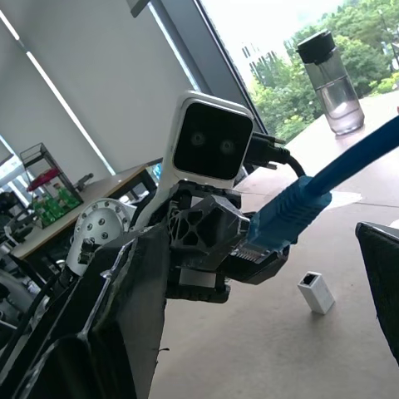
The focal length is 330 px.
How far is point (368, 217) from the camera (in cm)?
37.5
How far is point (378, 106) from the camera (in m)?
0.660
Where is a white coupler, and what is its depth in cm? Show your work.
Location: (316, 292)
Edge pixels: (306, 274), (327, 311)
Size in pixels = sqrt((327 - 306)^2 + (311 - 274)^2) = 43 px
True size ≈ 3.7 cm
Depth = focal length * true size / size in pixels = 330 * 3.7 / 43 = 28.4 cm
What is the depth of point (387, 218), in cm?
35.6
